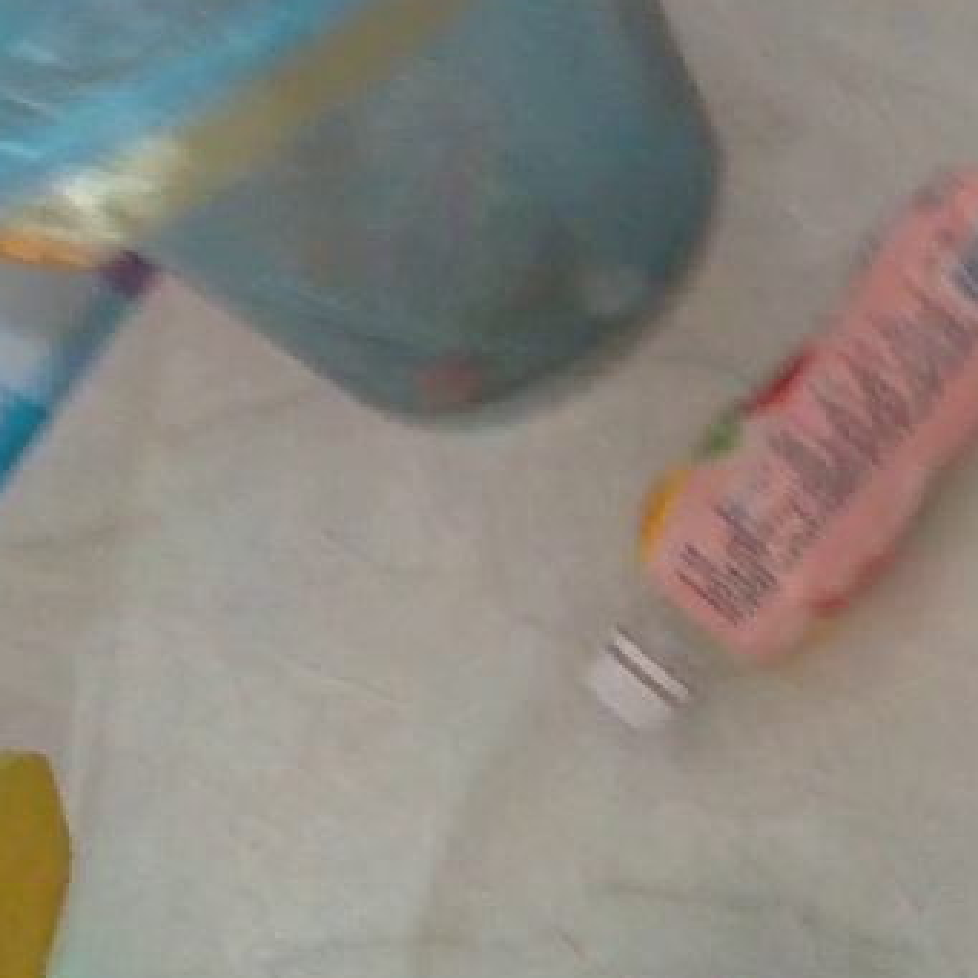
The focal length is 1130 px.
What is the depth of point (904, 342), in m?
0.35
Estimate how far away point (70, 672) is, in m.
0.53
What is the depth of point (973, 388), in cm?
35.2
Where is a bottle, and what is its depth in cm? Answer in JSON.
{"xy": [798, 494], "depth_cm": 34.5}
